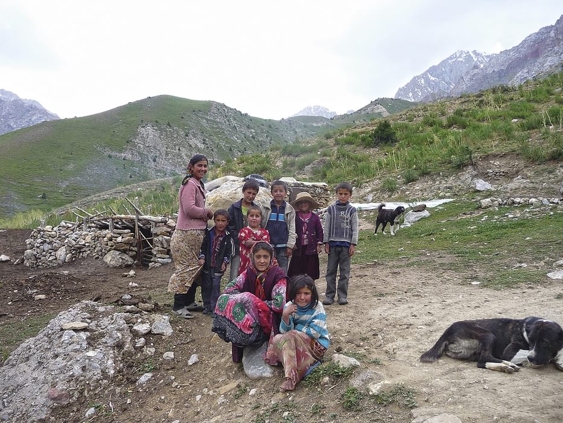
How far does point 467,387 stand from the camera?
2.02 m

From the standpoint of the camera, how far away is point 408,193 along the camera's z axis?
1113 cm

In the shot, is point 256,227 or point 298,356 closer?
point 298,356

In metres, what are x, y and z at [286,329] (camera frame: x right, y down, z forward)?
(0.04, 0.97, 2.66)

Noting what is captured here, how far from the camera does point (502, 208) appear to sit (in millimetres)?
7664

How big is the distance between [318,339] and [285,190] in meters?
1.92

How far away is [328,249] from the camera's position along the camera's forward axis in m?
4.32

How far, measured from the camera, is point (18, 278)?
805 cm

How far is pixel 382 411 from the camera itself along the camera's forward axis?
77.0 inches

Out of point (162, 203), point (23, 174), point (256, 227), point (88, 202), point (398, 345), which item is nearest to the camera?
point (398, 345)

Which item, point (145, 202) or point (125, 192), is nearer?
point (145, 202)

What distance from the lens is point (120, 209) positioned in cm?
1357

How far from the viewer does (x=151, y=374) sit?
3.26 m

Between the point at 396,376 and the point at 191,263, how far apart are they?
283 centimetres

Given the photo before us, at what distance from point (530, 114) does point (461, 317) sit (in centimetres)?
1296

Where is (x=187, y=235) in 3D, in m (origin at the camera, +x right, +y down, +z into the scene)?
(-1.21, 0.31, 4.12)

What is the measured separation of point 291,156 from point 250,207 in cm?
1522

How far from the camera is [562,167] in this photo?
827cm

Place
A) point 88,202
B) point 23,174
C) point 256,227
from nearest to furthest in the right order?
point 256,227
point 88,202
point 23,174

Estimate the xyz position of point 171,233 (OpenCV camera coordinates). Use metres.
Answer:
(-3.21, 0.64, 9.34)

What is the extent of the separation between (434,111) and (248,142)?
1744 inches

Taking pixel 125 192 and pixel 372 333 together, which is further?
pixel 125 192

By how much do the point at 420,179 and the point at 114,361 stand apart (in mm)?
10855
